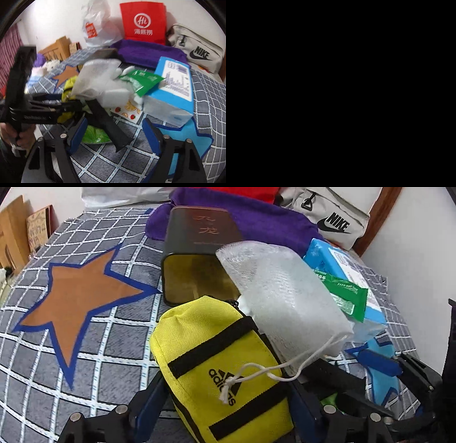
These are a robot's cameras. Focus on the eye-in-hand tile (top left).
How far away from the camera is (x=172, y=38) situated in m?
0.293

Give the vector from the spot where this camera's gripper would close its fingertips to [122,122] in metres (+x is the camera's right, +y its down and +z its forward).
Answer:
(0.013, 0.012, 0.025)

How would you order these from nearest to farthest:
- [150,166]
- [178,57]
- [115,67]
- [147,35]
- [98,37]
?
[150,166] < [115,67] < [178,57] < [147,35] < [98,37]

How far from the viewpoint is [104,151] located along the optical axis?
4.91 inches

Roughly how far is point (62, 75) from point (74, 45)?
63.5 cm

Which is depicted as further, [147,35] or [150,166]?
[147,35]

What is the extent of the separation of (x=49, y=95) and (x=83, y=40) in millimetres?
756

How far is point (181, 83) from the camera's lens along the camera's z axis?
4.87 inches

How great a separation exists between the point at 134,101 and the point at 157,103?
5.9cm

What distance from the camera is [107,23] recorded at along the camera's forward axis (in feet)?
1.114

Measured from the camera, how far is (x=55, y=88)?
26.0cm

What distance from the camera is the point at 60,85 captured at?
0.871 ft

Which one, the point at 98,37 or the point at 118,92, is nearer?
the point at 118,92

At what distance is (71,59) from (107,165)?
19.54 inches

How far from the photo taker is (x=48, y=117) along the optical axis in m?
0.085

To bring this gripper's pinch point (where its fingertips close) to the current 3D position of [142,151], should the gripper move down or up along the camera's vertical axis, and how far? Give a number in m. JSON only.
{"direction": "down", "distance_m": 0.054}

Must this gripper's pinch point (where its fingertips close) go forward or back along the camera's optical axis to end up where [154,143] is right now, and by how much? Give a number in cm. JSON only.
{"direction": "back", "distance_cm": 5.9}

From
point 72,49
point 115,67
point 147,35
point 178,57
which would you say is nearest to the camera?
point 115,67

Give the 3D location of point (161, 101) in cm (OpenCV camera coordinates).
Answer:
(6.7, 0.8, 11.3)

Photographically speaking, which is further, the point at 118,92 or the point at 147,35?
the point at 147,35

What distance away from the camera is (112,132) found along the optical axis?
119 millimetres

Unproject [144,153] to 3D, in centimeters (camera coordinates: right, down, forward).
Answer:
(4.7, 9.2, 11.2)

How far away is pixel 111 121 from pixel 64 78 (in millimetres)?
273

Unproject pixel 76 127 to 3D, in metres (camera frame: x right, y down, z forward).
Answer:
(-0.042, 0.035, 0.083)

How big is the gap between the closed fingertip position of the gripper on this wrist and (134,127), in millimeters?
40

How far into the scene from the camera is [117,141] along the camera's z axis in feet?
0.358

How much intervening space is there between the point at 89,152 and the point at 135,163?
80 mm
